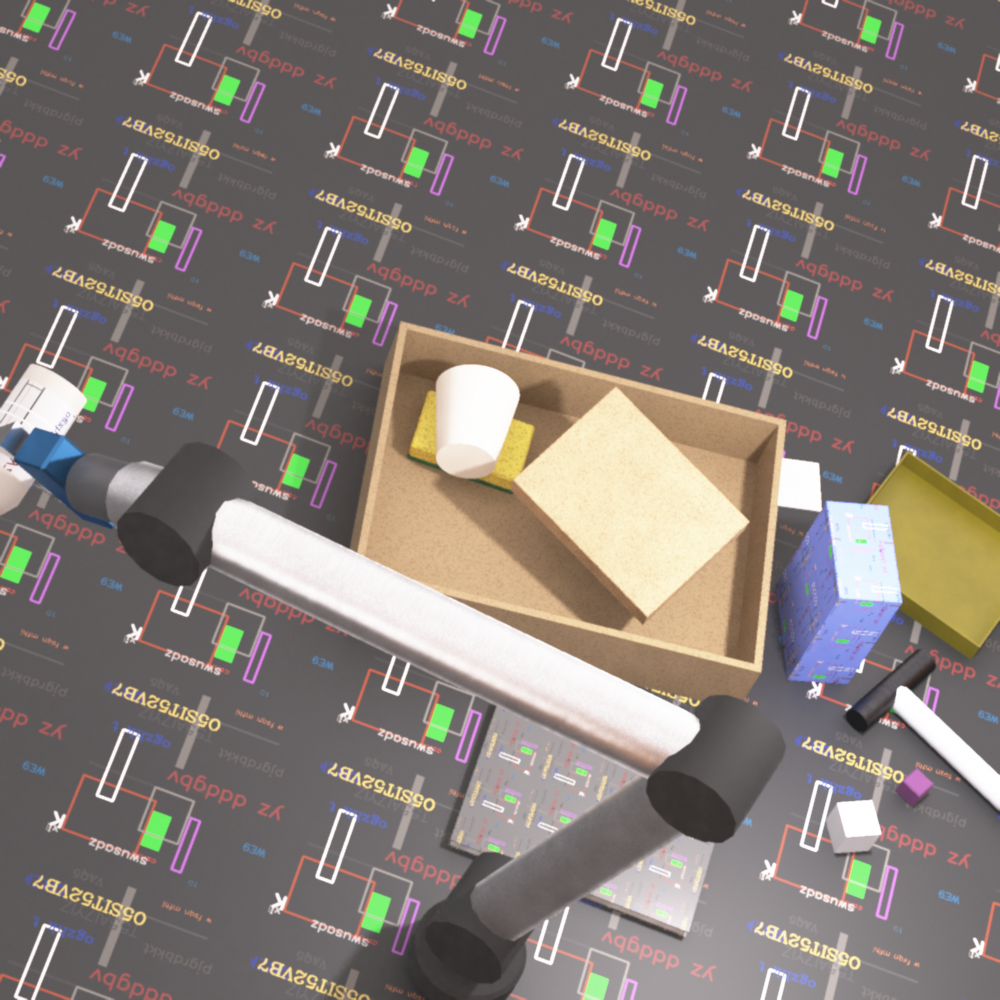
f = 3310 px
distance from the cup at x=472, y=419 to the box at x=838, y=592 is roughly 0.40 m
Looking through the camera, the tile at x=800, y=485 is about 3.37 m away.
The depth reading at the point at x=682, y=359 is 3.42 m.
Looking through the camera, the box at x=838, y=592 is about 3.11 m away.
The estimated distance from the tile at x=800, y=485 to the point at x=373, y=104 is 0.61 m.
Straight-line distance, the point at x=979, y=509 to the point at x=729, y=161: 0.49 m.
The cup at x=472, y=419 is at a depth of 3.22 m.
